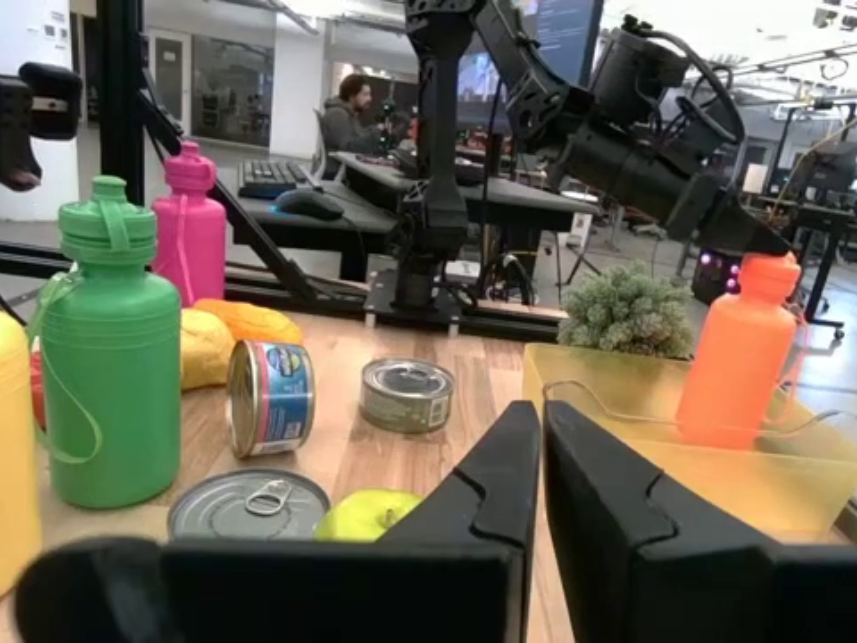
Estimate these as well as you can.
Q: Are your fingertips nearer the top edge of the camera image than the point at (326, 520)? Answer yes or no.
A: Yes.
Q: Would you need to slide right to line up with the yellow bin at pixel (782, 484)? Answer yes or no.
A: yes
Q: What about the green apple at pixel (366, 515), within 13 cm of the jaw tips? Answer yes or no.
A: no
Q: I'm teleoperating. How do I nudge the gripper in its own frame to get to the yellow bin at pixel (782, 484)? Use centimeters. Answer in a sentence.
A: You'd move 21.4 cm to the right, 21.1 cm down and 27.1 cm forward.
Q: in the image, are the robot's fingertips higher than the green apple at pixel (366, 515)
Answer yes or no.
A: Yes.
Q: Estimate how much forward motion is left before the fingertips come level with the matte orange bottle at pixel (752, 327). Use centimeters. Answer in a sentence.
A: The matte orange bottle at pixel (752, 327) lies ahead of the gripper tips, along the gripper axis, by 36.4 cm.
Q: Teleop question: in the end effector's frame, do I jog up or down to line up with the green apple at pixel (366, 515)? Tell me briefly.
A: Shift down.
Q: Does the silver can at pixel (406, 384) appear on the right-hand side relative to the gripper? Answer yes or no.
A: no
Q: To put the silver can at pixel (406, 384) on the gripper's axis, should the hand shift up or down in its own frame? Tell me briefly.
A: It's down.
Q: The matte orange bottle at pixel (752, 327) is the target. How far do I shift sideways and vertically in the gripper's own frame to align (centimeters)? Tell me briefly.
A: It's 21.6 cm to the right and 11.9 cm down.
